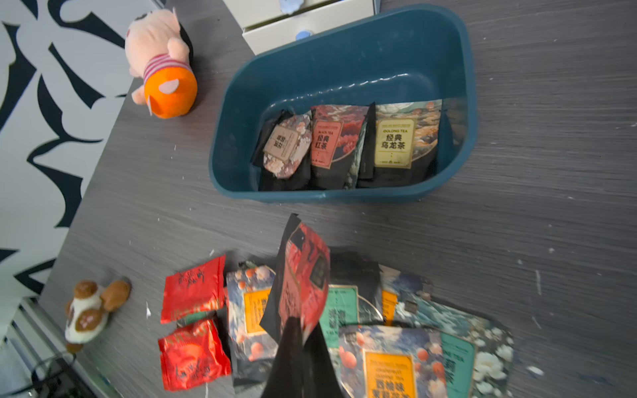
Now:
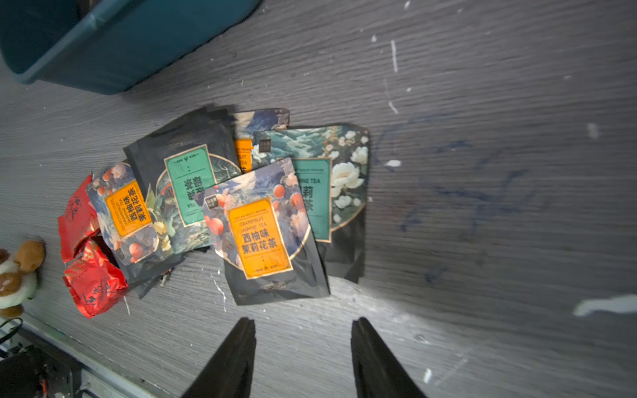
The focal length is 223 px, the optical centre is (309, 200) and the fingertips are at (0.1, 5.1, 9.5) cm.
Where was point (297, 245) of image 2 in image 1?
out of view
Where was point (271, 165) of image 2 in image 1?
[418, 328]
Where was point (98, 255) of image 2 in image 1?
[210, 336]
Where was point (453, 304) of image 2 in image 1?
out of view
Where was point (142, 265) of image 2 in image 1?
[256, 365]
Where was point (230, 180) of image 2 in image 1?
[374, 326]
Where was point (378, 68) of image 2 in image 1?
[522, 285]
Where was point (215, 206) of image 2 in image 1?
[352, 341]
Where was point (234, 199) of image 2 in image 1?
[374, 343]
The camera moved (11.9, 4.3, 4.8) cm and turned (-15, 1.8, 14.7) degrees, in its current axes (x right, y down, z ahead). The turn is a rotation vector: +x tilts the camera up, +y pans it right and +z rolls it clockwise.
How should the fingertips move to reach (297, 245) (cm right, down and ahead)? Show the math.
In image 1: out of view, so can't triangulate
Estimated depth ≈ 14.1 cm
Right of the camera ≈ -0.8 cm
Down from the camera ≈ 2.6 cm
Offset = (right, down, depth) - fingertips = (-0.8, 2.6, 14.1) - (0.1, 5.1, 9.5) = (-0.9, -2.5, 4.6) cm
Would closing now pinch that exact spot? no
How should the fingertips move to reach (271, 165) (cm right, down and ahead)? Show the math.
In image 1: (418, 328)
Lens distortion: small
With the camera's turn undone = (418, 328) rotated by (15, -1.8, -14.7) degrees = (419, 232)
Shift in x = 419 - 271 = 148 px
Pixels from centre = 419 - 309 = 110 px
Depth = (focal length × move right - pixels from centre × move ahead) / shift = (223 × 11.9 - 110 × 4.8) / 148 = (2653.7 - 528) / 148 = 2125.7 / 148 = 14.4 cm
Right of the camera ≈ -2.4 cm
Down from the camera ≈ -2.1 cm
Offset = (right, down, depth) - fingertips = (-2.4, -2.1, 14.4) - (0.1, 5.1, 9.5) = (-2.5, -7.2, 4.9) cm
Would closing now pinch that exact spot? no
